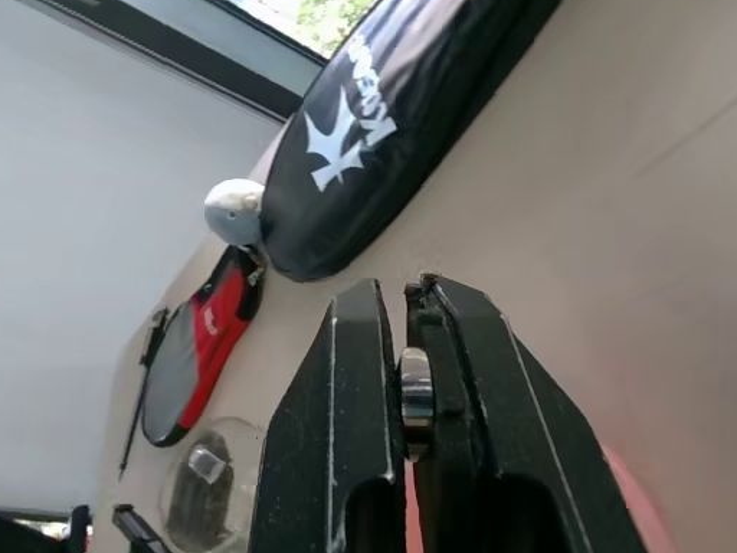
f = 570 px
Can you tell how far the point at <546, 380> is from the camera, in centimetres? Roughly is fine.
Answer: Approximately 7 centimetres.
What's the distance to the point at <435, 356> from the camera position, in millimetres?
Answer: 75 millimetres, roughly.
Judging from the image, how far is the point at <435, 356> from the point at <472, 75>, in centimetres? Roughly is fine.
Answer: Approximately 27 centimetres.
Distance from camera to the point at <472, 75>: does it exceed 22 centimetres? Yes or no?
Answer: Yes.
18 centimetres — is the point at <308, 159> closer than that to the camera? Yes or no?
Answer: No.
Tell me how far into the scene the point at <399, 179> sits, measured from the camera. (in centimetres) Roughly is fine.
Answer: The point at <399, 179> sits about 36 centimetres away.
